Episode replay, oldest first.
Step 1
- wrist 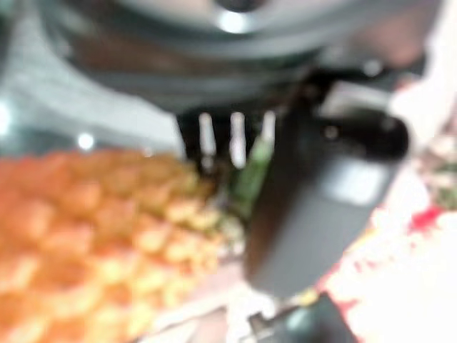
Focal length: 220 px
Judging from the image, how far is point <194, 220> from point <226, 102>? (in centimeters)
They're about 6.2 cm apart.

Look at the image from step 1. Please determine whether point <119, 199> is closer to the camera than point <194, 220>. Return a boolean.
True

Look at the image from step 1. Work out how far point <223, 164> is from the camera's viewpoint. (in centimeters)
Roughly 14.3 cm from the viewpoint.

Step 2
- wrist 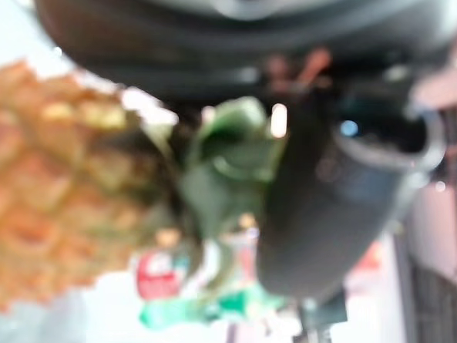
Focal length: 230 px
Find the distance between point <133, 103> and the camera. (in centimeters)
Estimated at 8.6 cm.

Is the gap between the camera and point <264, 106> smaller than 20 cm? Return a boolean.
True

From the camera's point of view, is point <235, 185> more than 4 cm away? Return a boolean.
True

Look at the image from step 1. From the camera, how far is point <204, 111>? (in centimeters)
Close to 7.6 cm.

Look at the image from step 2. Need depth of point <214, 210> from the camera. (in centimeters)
8.5 cm.

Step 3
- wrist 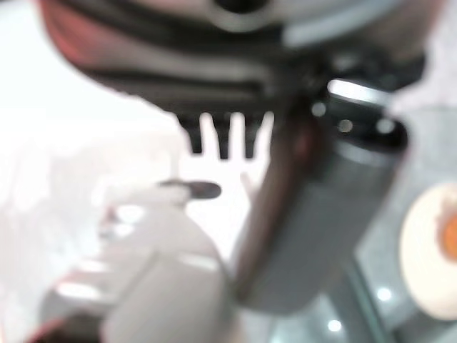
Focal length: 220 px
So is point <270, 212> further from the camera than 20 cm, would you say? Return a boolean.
False

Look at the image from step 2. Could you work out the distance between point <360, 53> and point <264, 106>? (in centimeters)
I'd say 2.9 cm.

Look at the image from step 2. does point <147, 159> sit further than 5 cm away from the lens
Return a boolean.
True

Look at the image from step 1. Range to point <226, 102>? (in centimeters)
Depth: 6.7 cm.

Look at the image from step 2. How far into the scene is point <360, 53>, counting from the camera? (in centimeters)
That's 4.7 cm.

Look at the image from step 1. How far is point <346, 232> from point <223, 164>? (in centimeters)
I get 9.5 cm.

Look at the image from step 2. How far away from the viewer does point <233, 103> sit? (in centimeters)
I'd estimate 7.0 cm.

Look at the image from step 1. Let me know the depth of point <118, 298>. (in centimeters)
Maybe 7.7 cm.

